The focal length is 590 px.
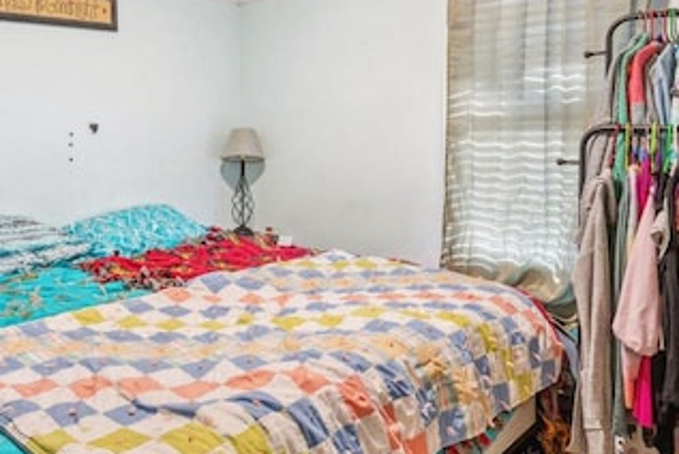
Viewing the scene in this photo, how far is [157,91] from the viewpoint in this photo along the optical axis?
3.46m

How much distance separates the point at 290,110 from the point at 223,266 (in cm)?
150

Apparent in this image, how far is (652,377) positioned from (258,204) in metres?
2.50

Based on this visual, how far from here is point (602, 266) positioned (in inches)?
89.6

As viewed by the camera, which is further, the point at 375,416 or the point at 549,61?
the point at 549,61

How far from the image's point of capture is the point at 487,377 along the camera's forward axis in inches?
82.9

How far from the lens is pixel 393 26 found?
3305mm

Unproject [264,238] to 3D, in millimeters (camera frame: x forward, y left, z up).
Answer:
(3272, 434, -52)

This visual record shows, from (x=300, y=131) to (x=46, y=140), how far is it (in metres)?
1.58

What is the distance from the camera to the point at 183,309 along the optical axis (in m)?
2.07

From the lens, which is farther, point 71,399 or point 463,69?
point 463,69

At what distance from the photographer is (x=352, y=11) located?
11.3ft

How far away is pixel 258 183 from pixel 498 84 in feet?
5.77

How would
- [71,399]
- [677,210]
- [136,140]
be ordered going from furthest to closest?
1. [136,140]
2. [677,210]
3. [71,399]

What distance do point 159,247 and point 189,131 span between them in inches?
39.6

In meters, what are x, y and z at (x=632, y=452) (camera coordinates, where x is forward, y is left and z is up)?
(2.45, -1.01, -0.77)

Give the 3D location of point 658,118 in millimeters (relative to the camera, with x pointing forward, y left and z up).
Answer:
(2242, -1094, 402)

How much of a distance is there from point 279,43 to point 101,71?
3.99 ft

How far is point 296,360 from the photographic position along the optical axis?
1663mm

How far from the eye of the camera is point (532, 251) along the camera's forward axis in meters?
2.96

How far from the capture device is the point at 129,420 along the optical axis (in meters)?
1.29

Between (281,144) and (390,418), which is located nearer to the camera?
(390,418)

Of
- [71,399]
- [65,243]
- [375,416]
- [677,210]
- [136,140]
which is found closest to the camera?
[71,399]
